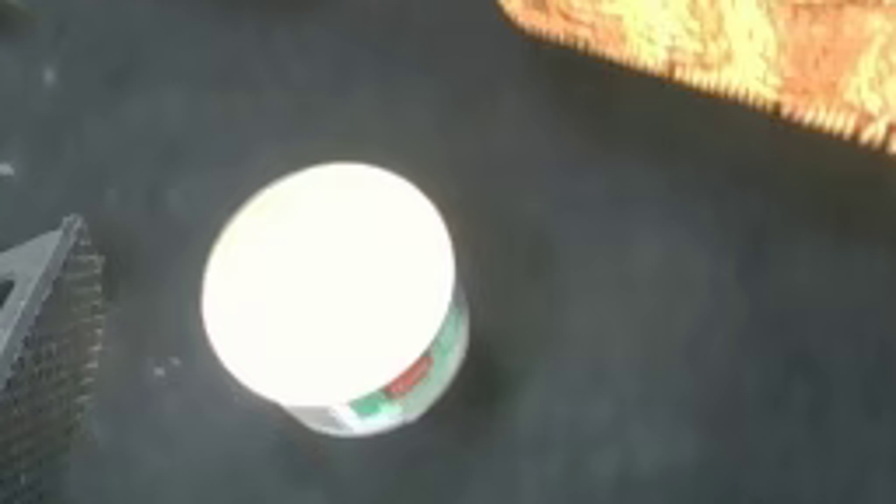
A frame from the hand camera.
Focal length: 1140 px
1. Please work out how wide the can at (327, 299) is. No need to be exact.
Around 7 cm across.
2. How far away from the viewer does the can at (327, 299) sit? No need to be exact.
The depth is 29 cm.
